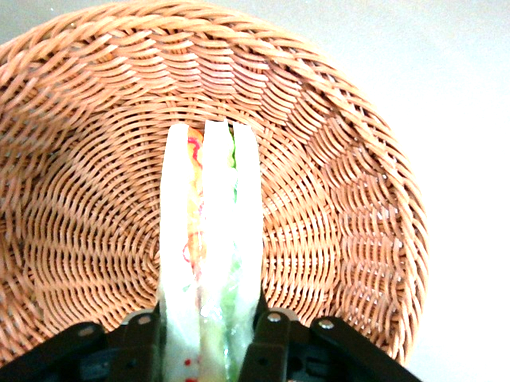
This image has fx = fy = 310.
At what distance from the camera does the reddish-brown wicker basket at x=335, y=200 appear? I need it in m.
0.209
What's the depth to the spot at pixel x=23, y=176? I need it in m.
0.193
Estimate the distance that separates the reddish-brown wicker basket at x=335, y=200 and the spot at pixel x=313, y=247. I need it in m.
0.036
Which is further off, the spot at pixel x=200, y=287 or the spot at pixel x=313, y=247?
spot at pixel x=313, y=247
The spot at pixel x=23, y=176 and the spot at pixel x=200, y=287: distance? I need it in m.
0.147
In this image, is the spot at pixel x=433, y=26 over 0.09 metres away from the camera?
yes
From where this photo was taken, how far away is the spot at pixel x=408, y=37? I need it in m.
0.213
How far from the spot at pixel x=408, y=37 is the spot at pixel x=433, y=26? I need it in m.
0.019
